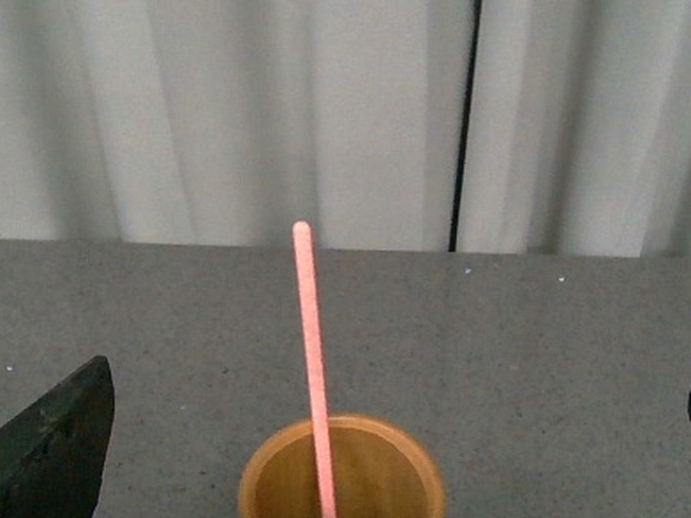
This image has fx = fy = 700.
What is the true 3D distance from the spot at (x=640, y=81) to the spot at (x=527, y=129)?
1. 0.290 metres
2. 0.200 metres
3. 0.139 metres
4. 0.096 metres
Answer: 4. 0.096 metres
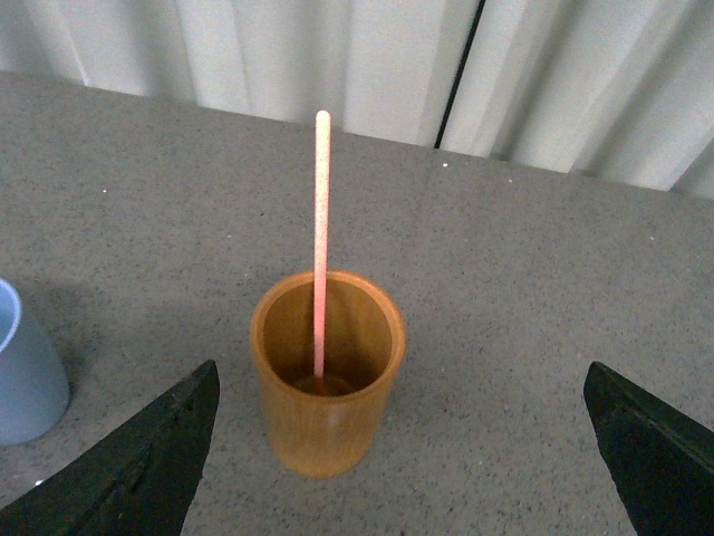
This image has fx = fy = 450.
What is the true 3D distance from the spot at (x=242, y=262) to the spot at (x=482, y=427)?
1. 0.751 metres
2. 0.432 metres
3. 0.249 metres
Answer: 3. 0.249 metres
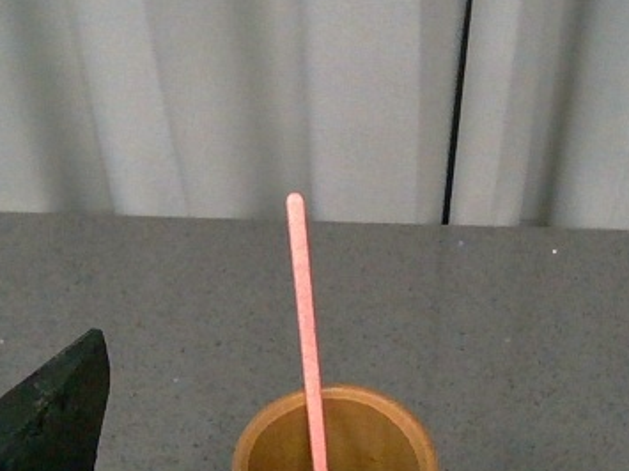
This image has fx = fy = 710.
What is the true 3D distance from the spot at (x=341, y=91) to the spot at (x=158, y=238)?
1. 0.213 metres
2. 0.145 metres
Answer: 1. 0.213 metres
